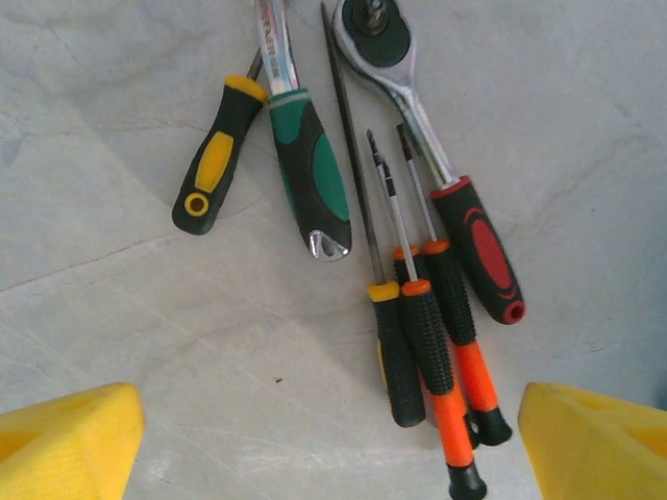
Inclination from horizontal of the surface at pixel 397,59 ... 8 deg
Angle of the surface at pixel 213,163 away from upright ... 84 deg
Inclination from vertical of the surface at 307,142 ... 87 deg
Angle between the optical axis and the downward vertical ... 11 deg
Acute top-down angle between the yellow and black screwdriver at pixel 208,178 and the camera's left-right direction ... 67 deg
